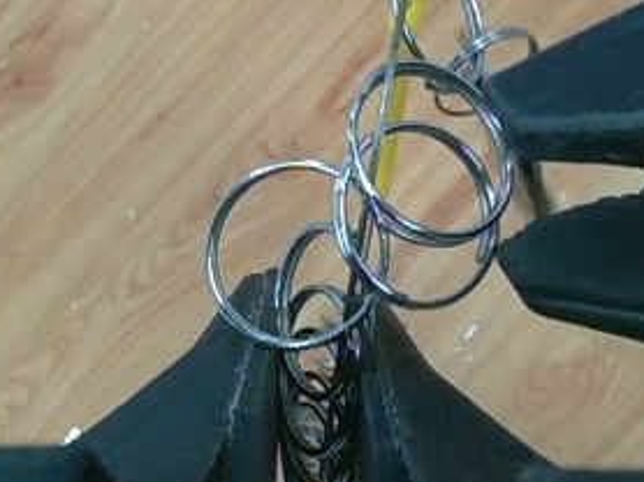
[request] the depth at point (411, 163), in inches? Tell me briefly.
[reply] The range from the camera to point (411, 163) is 19.5 inches.
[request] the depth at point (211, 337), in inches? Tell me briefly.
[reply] The range from the camera to point (211, 337) is 4.6 inches.
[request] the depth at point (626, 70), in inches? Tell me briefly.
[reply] The range from the camera to point (626, 70) is 3.4 inches.
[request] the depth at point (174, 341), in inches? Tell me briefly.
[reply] The range from the camera to point (174, 341) is 20.6 inches.
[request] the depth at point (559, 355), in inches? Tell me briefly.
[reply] The range from the camera to point (559, 355) is 17.6 inches.
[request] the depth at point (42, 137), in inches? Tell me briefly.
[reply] The range from the camera to point (42, 137) is 23.2 inches.
